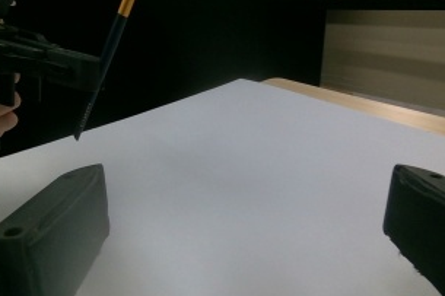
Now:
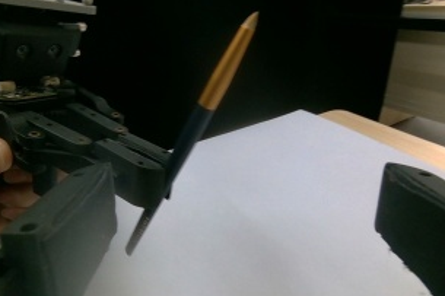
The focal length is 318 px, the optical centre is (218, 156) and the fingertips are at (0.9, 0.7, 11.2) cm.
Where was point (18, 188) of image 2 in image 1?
out of view
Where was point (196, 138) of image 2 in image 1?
[117, 43]
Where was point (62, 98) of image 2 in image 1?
[9, 32]
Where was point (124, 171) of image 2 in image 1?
[71, 65]
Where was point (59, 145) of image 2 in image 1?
[19, 53]
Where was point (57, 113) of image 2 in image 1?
[9, 39]
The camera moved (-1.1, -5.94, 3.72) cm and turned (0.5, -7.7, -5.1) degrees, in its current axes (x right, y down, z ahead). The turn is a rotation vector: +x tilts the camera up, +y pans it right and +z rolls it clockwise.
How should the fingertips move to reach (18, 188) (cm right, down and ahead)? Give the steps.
Same point in image 1: out of view, so can't triangulate
Depth by eye ≈ 20.2 cm
Right of the camera = (x - centre x) · depth / focal length = (18 - 218) · 20.2 / 318 = -12.7 cm
Down from the camera = (y - centre y) · depth / focal length = (188 - 156) · 20.2 / 318 = 2.0 cm
Offset = (right, down, depth) - fingertips = (-12.7, 2.0, 20.2) - (0.9, 0.7, 11.2) = (-13.6, 1.3, 9.0) cm
Between the fingers? no
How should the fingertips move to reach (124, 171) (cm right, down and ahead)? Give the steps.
Same point in image 1: (71, 65)
Lens distortion: small
Corrected for the turn = (71, 65) rotated by (-0.5, 7.7, 5.1) degrees = (128, 62)
Disparity in y = 62 - 171 = -109 px
Pixels from centre = 62 - 156 = -94 px
Depth = (focal length · move down - pixels from centre · move ahead) / disparity = (318 · (-5.94) - (-94) · 3.72) / (-109) = (-1888.92 - (-349.68)) / (-109) = -1539.24 / (-109) = 14.1 cm
Right of the camera = (x - centre x) · depth / focal length = (124 - 218) · 14.1 / 318 = -4.2 cm
Down from the camera = (y - centre y) · depth / focal length = (171 - 156) · 14.1 / 318 = 0.7 cm
Offset = (right, down, depth) - fingertips = (-4.2, 0.7, 14.1) - (0.9, 0.7, 11.2) = (-5.1, 0.0, 2.9) cm
Between the fingers? no
